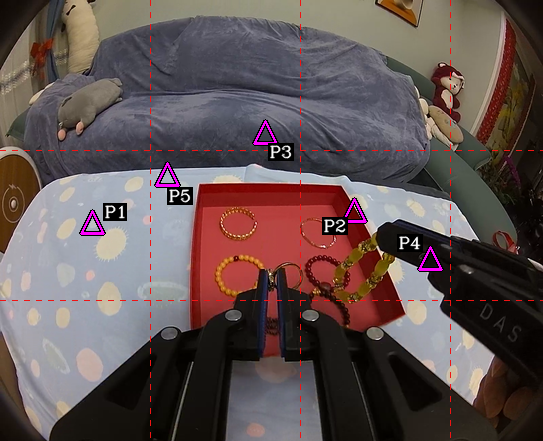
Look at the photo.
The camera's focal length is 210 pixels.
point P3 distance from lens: 30.2in
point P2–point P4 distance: 9.6in
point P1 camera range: 10.7in
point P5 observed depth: 15.0in
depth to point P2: 12.5in
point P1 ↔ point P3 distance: 26.6in
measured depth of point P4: 3.2in
